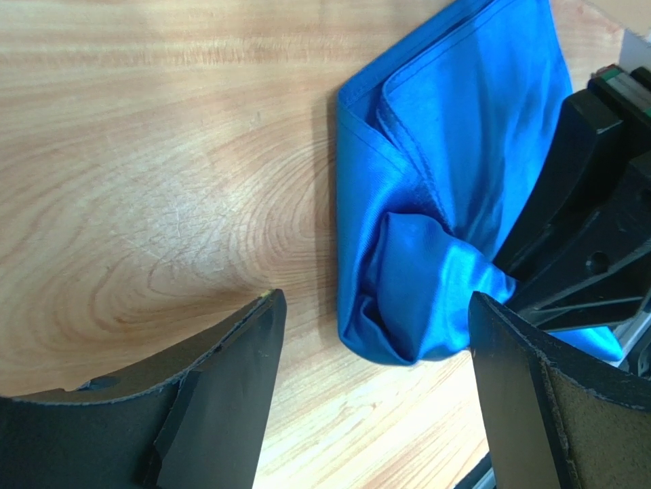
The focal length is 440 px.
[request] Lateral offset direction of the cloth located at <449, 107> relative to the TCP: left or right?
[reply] I'd say right.
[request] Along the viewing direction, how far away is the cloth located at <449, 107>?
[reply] Estimated at 8.3 inches.
